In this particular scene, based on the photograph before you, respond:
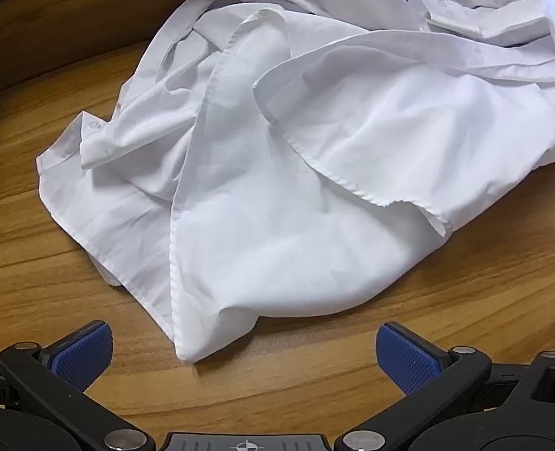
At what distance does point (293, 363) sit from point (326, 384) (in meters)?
0.025

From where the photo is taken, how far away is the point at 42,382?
2.66 inches

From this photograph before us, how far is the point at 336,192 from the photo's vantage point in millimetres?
278

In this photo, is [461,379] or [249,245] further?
[249,245]

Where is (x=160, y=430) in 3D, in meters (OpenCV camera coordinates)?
(-0.076, 0.138, 0.241)

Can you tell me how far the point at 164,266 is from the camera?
0.883 feet

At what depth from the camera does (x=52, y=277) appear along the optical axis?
0.970ft

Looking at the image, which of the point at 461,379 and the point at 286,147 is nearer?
the point at 461,379

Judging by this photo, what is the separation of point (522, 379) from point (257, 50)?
0.859 ft

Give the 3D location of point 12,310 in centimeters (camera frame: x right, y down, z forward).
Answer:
(-22.0, 7.3, 28.4)

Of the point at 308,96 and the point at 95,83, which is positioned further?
the point at 95,83

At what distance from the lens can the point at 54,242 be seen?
1.007 feet

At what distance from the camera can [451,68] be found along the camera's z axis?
0.293 m

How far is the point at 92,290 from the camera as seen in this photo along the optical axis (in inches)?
11.34

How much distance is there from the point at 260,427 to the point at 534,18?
429 millimetres

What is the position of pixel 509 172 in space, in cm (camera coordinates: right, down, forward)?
(14.9, -3.3, 23.0)

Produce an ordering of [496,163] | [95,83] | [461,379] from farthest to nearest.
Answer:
[95,83] → [496,163] → [461,379]

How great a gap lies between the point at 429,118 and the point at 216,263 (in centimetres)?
17.3

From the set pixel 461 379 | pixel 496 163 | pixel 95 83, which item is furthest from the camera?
pixel 95 83

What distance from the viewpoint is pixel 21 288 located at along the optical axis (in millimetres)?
292

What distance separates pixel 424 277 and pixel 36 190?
1.106 ft

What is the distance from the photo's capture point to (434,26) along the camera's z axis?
31.3 cm

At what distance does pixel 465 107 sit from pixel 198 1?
26.5 centimetres
